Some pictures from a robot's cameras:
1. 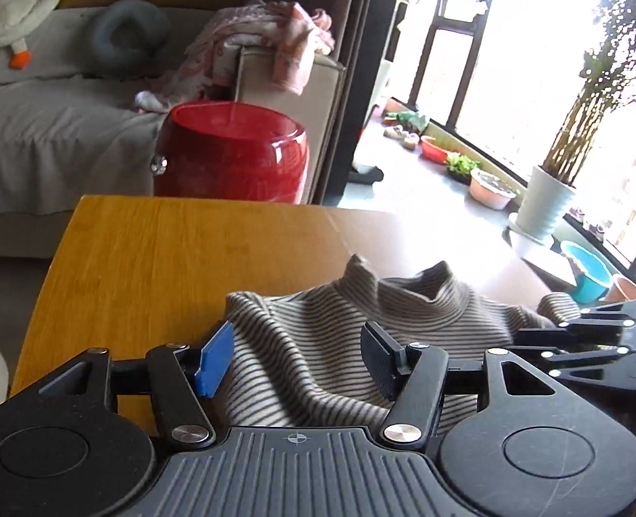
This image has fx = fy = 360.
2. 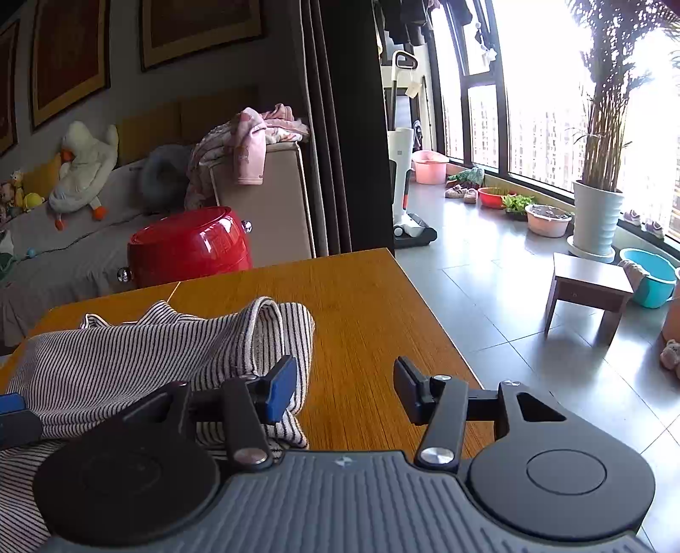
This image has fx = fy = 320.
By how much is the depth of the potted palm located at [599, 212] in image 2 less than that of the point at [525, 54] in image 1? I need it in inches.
33.7 inches

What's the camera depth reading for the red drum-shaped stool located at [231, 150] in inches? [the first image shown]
18.5 inches

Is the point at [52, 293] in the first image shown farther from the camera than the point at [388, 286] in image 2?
no

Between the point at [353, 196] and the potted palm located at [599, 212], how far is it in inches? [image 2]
49.3 inches

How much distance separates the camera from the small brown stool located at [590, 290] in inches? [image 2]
33.7 inches

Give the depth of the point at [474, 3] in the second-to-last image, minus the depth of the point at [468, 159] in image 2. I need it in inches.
-33.3 inches

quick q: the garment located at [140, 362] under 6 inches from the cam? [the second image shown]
no

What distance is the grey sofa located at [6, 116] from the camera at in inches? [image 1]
24.2 inches

